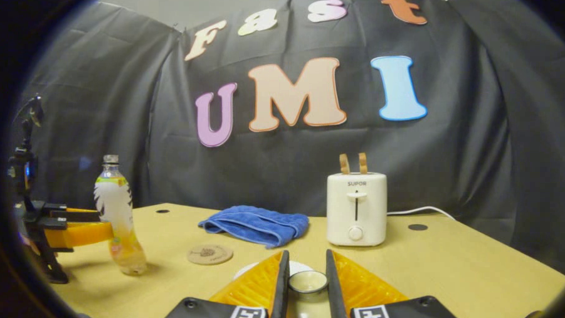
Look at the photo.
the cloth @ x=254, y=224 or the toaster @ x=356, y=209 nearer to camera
the toaster
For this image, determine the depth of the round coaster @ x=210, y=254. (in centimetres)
37.2 cm
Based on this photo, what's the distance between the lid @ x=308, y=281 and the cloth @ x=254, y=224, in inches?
16.3 in
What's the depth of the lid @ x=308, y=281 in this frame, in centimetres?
11.2 cm
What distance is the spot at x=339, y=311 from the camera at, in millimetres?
62 mm
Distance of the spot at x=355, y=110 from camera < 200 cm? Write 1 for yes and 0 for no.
1
